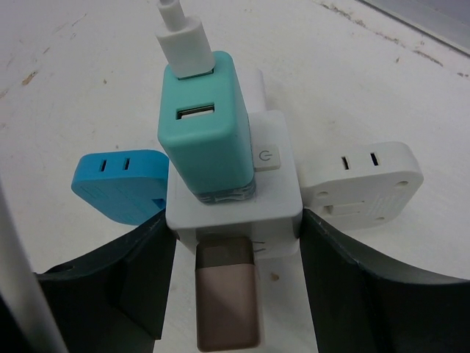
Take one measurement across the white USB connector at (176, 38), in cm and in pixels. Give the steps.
Real size ≈ 1.4 cm
Edges: (160, 44), (203, 29)
Size in pixels = √((203 - 160)² + (44 - 29)²) = 46 px
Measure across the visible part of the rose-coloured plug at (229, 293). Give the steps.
Real size ≈ 2.5 cm
Edges: (196, 296), (256, 292)
Size in pixels = √((256 - 196)² + (296 - 292)²) = 60 px
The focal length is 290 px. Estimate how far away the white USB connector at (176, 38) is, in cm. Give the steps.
Depth = focal length · real size / size in pixels = 290 · 1.4 / 46 = 8.8 cm
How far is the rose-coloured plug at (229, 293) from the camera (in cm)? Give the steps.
Depth = focal length · real size / size in pixels = 290 · 2.5 / 60 = 12.1 cm
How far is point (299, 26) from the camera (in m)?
0.221
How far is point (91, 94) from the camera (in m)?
0.229
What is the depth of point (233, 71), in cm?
10.1
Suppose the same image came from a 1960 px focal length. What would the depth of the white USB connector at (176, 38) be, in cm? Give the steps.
Depth = focal length · real size / size in pixels = 1960 · 1.4 / 46 = 59.7 cm
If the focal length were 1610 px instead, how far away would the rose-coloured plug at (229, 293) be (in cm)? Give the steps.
Depth = focal length · real size / size in pixels = 1610 · 2.5 / 60 = 67.1 cm
